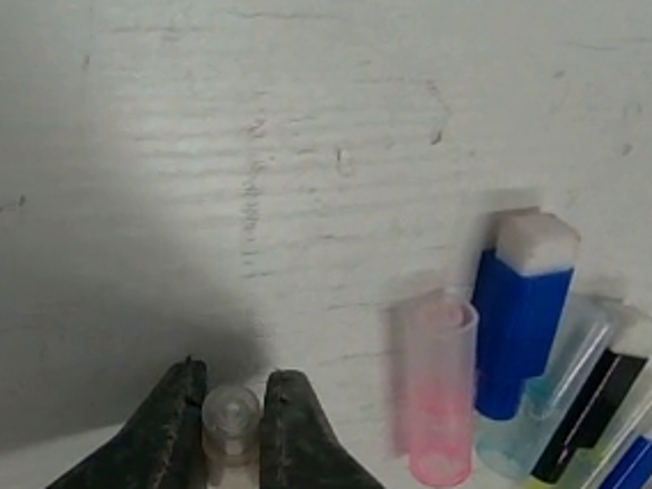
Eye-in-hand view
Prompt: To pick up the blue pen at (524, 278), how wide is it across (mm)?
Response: 14 mm

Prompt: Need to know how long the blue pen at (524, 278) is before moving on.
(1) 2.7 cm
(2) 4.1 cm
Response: 2

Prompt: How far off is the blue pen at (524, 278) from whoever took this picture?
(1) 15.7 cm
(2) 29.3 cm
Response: 1

